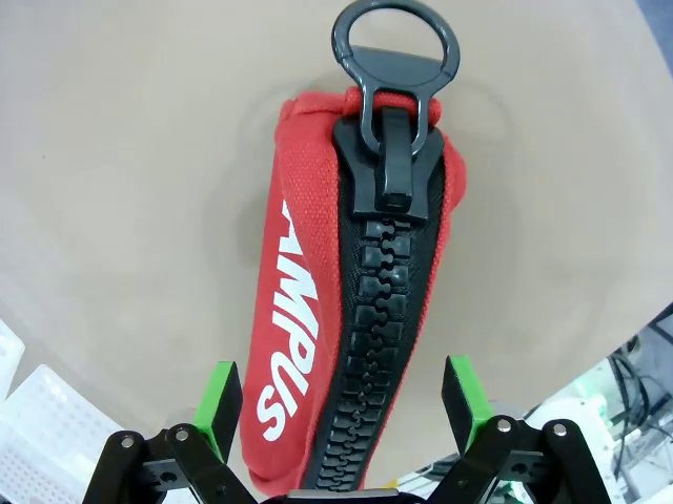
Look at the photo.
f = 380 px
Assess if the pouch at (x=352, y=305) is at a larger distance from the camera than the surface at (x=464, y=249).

no

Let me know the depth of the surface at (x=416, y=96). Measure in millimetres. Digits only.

106

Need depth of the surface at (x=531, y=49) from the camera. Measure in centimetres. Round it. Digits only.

16

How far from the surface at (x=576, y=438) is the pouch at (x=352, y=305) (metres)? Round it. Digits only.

0.07

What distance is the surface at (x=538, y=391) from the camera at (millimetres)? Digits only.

257

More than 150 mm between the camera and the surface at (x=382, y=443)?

yes

